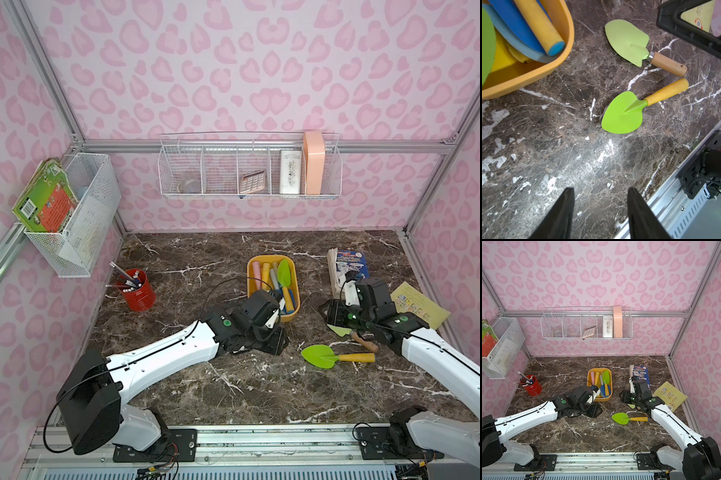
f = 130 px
Which direction and how far sideways to align the fingertips with the pale green shovel at (629,41)?

right 5.6 cm

Which direction and how far sideways to align the fingertips with the bright green shovel at (622,113)?

right 3.9 cm

In the wrist camera's image, what's the vertical gap between the pale green shovel at (629,41) and the gripper's pointing direction?

up 9.7 cm

tcp to the bright green shovel at (622,113) along the approach axis, how far

about 16.3 cm

